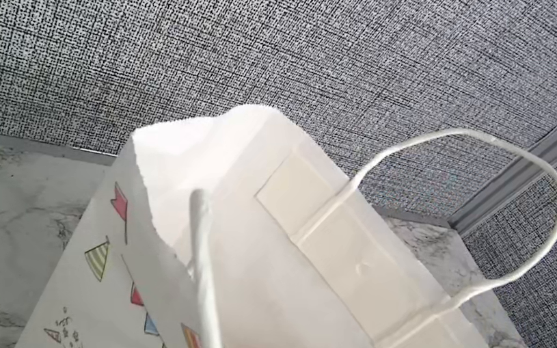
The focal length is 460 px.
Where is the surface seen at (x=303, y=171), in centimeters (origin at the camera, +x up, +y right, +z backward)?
(0.1, 1.1, -24.9)

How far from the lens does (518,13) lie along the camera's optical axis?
24.12 inches

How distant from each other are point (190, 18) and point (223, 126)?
0.888ft

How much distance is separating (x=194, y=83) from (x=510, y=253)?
0.65 metres

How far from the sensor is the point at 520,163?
84.5 cm

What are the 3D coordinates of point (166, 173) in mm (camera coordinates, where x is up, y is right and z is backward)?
(0, -58, -227)

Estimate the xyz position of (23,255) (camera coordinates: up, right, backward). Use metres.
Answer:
(-0.070, -0.234, -0.393)

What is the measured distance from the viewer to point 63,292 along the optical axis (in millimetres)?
237

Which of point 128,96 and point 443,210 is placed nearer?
point 128,96

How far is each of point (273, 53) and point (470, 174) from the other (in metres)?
0.46

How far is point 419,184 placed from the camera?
0.81 meters

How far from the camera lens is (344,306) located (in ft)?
0.84

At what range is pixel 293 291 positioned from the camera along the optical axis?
270 millimetres

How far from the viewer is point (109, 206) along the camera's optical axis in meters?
0.20

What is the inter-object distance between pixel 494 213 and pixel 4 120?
811 mm

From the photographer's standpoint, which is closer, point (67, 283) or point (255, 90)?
point (67, 283)

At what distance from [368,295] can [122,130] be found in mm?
377

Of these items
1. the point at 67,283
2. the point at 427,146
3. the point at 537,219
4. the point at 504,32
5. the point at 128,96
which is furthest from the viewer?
the point at 537,219

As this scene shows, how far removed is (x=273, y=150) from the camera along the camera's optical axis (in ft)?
0.82

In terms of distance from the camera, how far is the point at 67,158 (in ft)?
1.62

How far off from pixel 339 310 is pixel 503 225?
28.23 inches

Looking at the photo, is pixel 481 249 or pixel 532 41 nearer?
pixel 532 41

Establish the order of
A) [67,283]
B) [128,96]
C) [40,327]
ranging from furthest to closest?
[128,96]
[40,327]
[67,283]
